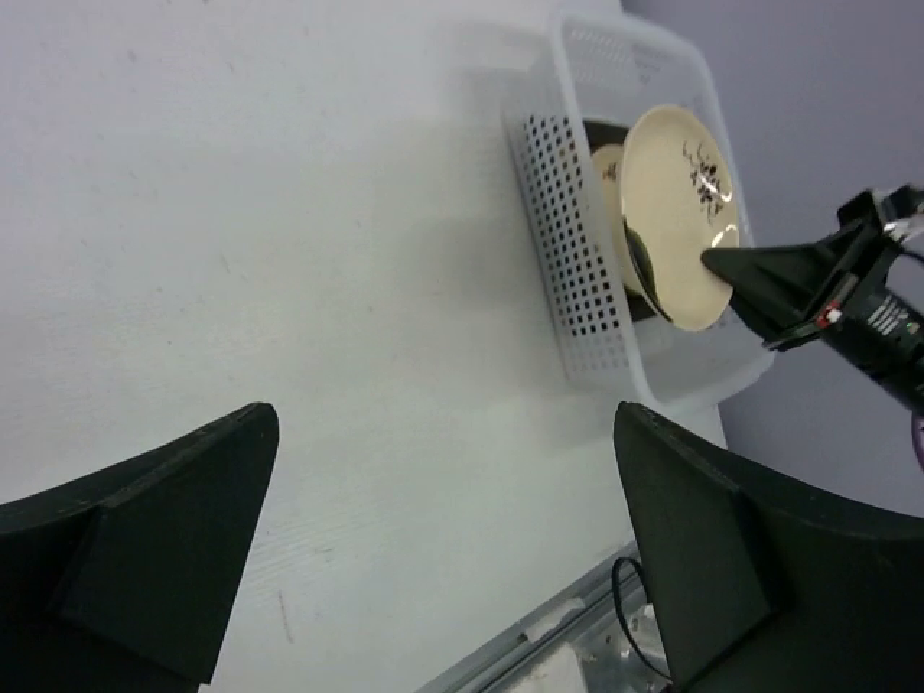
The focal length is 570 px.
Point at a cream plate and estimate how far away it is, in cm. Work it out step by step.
Position in the image: (679, 198)
Edges: (665, 105), (697, 329)
Size in the image = √((697 − 665)² + (329 − 105)²) = 226 px
Actual size ≈ 16.7 cm
Distance = focal length × actual size / size in the image = 570 × 16.7 / 226 = 42.1 cm
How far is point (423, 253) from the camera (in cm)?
44.6
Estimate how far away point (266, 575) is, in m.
0.334
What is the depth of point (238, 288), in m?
0.350
